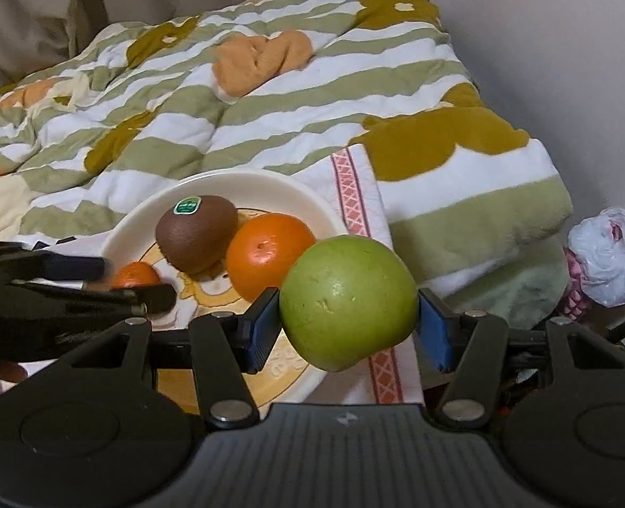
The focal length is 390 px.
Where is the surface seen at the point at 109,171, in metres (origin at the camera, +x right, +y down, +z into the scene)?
(-0.352, -0.130, 0.607)

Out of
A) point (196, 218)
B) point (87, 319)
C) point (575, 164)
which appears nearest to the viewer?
point (87, 319)

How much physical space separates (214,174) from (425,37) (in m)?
0.624

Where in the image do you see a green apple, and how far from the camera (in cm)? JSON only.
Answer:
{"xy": [348, 300], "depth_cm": 11.8}

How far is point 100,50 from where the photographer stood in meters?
0.968

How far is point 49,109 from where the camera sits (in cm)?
81.0

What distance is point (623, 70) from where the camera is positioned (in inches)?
15.59

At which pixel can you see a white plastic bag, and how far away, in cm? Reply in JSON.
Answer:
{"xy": [608, 255], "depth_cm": 48.6}

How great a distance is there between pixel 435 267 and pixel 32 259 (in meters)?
0.382

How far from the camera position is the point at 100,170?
686 millimetres

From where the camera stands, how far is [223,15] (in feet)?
3.166

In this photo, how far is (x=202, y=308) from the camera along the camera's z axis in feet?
0.879

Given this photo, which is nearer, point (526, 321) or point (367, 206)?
point (367, 206)

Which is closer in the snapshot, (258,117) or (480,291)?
(480,291)

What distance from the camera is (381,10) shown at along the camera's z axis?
80.9 centimetres

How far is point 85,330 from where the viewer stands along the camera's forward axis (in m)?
0.149

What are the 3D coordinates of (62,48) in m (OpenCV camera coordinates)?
(-0.915, -0.688, 1.063)

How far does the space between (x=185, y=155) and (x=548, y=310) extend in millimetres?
647

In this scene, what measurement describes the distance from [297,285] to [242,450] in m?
0.077
